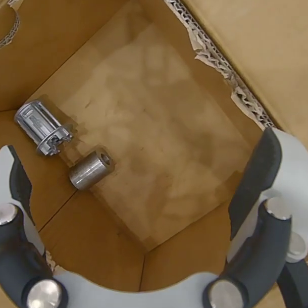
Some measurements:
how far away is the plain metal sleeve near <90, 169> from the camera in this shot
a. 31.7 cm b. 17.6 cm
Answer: a.
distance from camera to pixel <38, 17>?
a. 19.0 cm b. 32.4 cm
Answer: a.
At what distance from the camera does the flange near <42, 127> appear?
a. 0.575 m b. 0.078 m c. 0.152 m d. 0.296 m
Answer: d.
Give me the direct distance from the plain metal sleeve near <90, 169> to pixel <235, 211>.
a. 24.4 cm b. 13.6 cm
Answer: a.
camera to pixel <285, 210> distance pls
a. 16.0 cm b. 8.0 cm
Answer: b.
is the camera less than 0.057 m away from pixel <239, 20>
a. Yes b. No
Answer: b.
